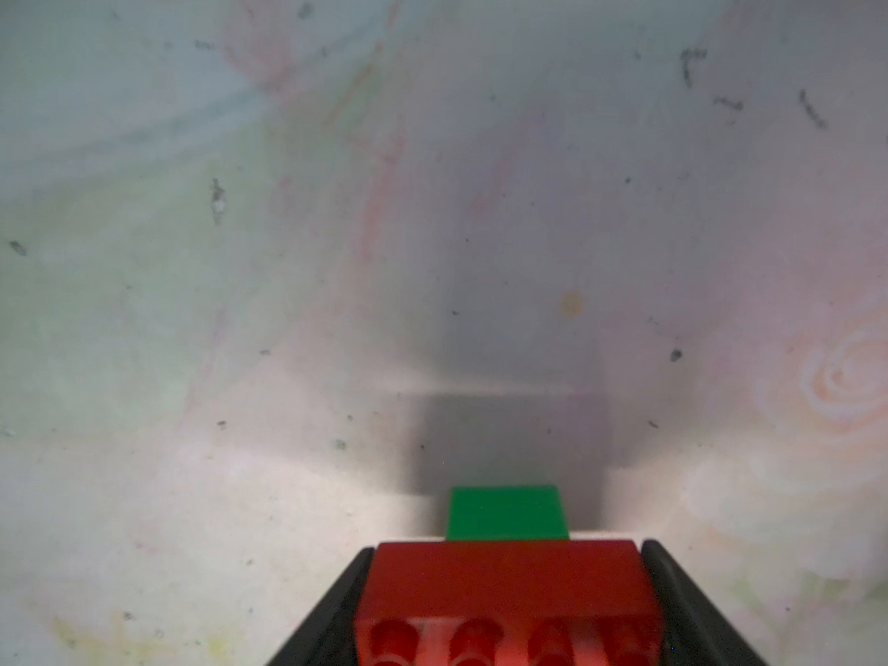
**how far do the fingers have to go forward to get to the green brick near (506, 514)**
11 millimeters

**How far are the fingers' ends from the red brick near (503, 571)?**
15 millimeters

